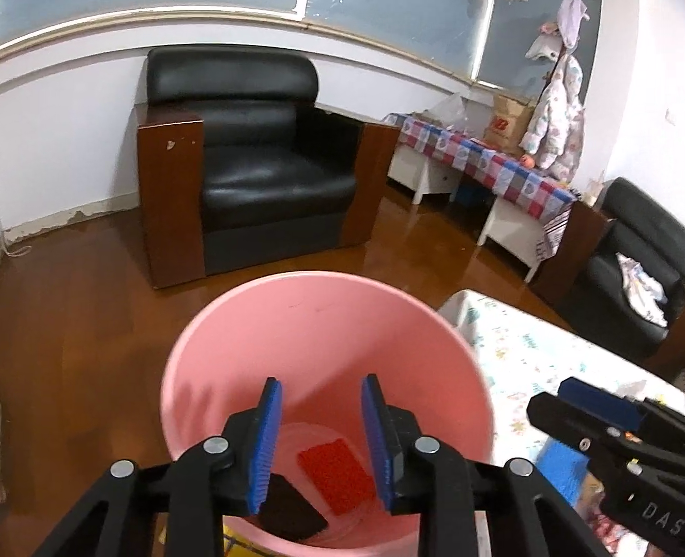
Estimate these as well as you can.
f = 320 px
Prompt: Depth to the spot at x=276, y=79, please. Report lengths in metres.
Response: Its depth is about 1.208 metres.

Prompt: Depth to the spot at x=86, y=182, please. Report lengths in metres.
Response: Its depth is about 1.104 metres.

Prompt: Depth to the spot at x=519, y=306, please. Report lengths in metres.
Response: Its depth is about 1.310 metres.

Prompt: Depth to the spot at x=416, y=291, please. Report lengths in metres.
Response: Its depth is about 1.225 metres.

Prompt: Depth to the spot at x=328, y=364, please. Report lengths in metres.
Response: Its depth is about 0.316 metres.

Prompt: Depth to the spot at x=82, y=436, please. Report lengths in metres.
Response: Its depth is about 0.489 metres.

